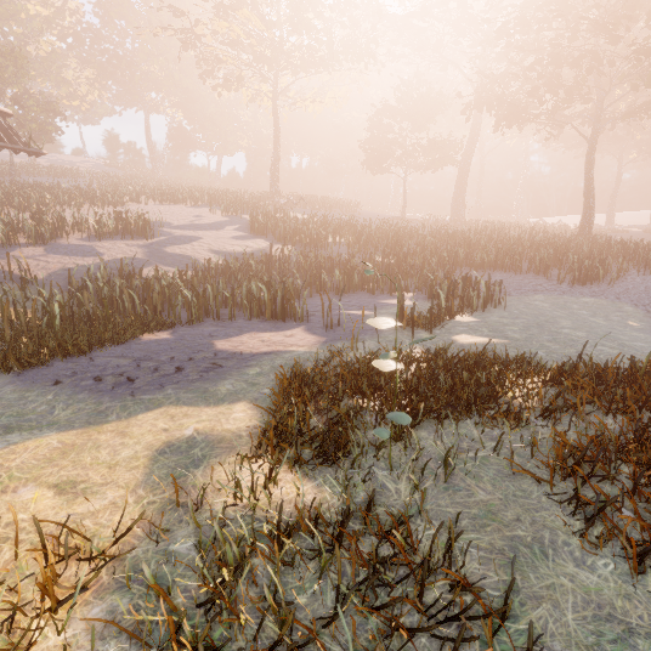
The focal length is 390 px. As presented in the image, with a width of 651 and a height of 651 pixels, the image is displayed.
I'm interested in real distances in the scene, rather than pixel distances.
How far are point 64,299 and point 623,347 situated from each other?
16.2 m

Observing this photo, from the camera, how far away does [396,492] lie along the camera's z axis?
4147 millimetres

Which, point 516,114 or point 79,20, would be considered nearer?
point 516,114

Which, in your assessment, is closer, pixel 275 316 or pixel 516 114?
pixel 275 316

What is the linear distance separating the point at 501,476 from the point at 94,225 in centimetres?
2261

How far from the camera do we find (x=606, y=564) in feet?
10.4

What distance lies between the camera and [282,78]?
40.9 m

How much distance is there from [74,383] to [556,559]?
747cm

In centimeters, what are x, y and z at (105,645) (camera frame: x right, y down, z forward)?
(-149, 216, 274)

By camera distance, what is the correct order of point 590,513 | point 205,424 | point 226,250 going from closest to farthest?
point 590,513, point 205,424, point 226,250

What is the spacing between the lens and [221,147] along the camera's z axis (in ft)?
205

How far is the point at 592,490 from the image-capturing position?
4.00 m

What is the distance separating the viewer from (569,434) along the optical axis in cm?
504

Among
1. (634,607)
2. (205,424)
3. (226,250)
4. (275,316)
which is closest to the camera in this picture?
(634,607)

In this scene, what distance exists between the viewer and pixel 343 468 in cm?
428

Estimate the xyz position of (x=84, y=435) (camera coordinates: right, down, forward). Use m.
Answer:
(-3.18, 1.44, 5.27)

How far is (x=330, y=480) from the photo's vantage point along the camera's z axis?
4371mm

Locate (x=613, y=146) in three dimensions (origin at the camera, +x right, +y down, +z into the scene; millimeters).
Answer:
(39579, -24604, 51437)

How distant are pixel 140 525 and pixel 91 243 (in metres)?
18.9

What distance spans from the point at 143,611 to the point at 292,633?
1.21 m

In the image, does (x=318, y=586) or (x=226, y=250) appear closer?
(x=318, y=586)

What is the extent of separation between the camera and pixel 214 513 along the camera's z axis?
392 centimetres

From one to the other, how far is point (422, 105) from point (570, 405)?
39.2m
